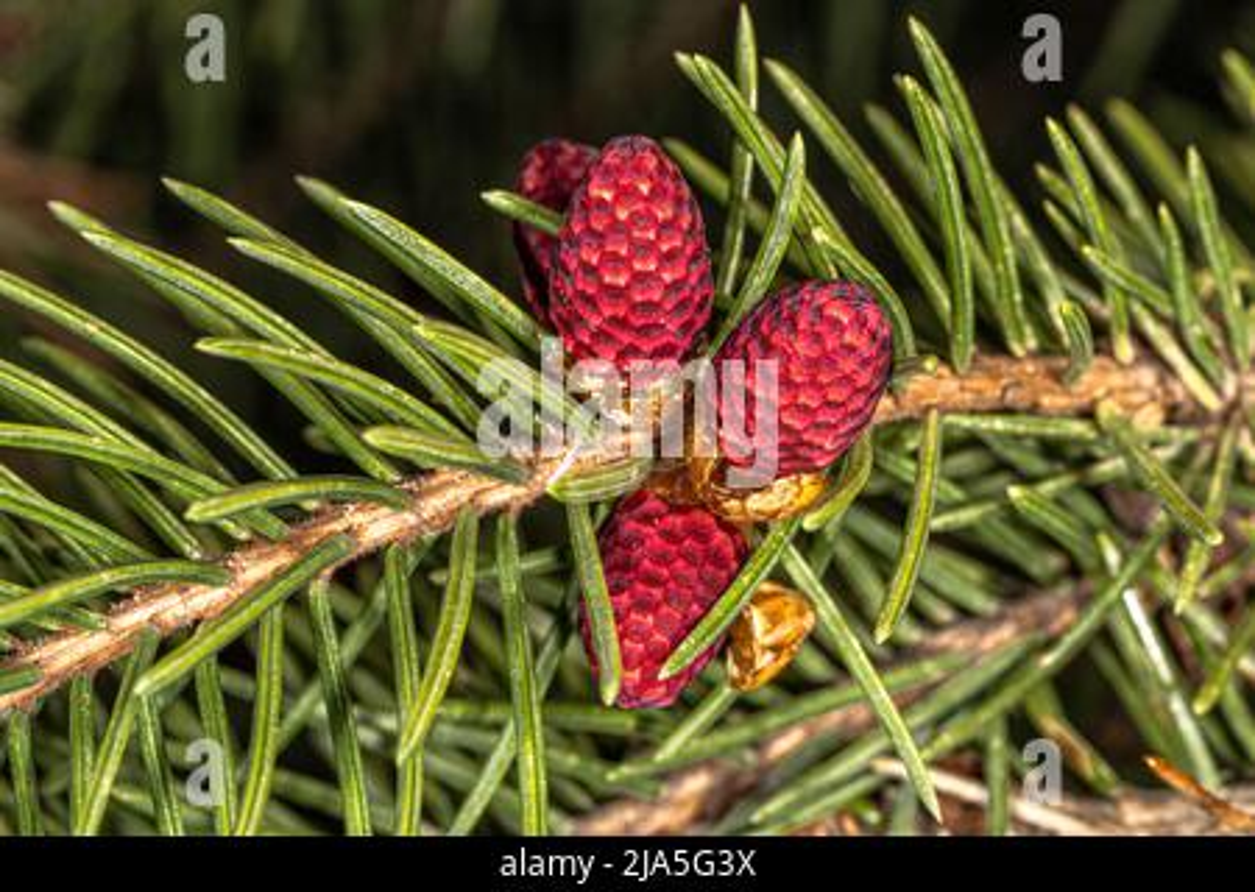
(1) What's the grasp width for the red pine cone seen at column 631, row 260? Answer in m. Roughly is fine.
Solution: 0.01 m or so.
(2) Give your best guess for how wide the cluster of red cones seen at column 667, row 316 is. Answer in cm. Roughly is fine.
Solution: I'd say 2 cm.
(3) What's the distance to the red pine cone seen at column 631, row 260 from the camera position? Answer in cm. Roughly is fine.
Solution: I'd estimate 16 cm.
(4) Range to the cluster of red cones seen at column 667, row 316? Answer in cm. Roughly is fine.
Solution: Roughly 16 cm.
